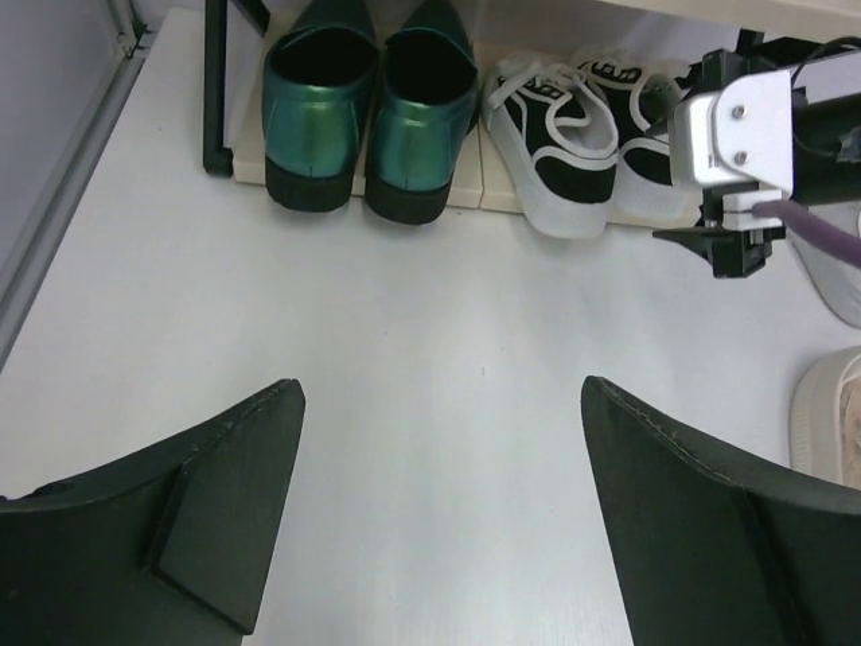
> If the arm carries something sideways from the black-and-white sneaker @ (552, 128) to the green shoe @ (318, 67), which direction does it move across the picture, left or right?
Left.
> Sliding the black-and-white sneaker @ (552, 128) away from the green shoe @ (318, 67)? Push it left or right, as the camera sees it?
Right.
